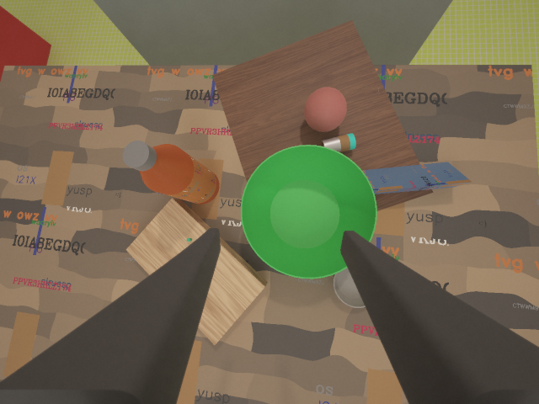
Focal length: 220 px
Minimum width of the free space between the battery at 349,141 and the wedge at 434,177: 0.038 m
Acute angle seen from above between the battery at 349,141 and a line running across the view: 12 deg
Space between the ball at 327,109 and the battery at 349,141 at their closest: 0.012 m
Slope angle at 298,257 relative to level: 58 deg
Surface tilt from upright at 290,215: 90 deg
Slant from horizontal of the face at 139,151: 0 deg
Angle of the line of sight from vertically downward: 10 deg
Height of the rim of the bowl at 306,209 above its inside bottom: 0.070 m
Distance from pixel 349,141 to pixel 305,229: 0.157 m
